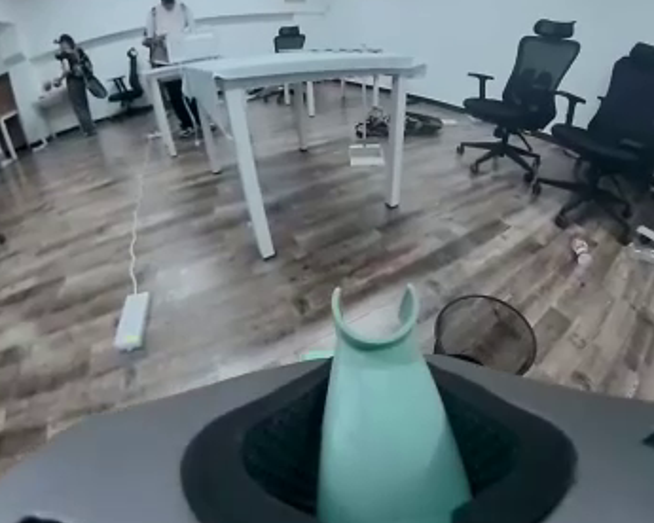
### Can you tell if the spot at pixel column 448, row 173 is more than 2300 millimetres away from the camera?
no

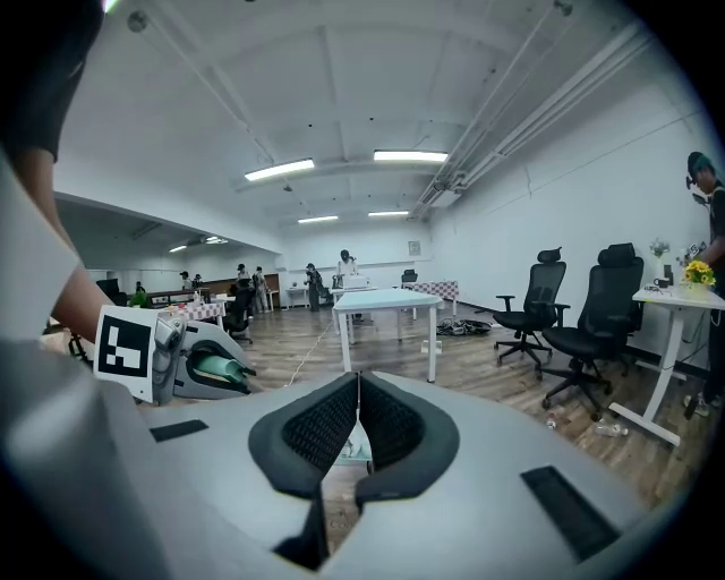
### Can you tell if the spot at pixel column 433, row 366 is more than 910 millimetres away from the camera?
yes

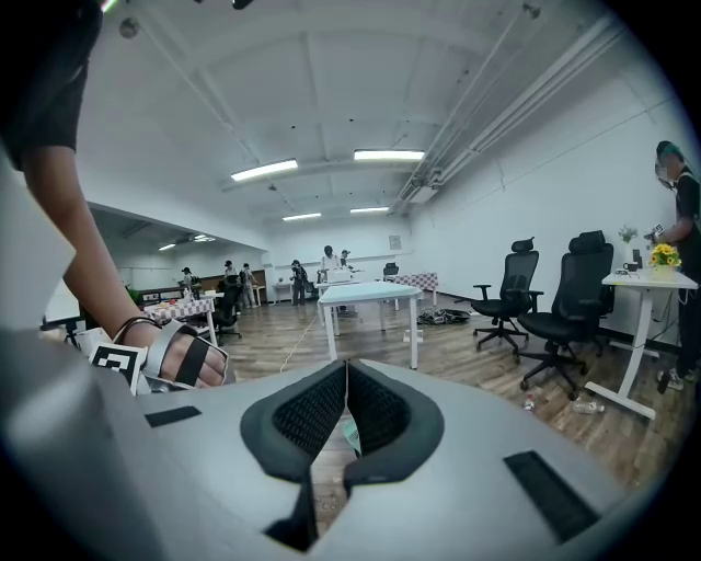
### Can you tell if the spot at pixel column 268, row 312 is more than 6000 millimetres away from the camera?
no

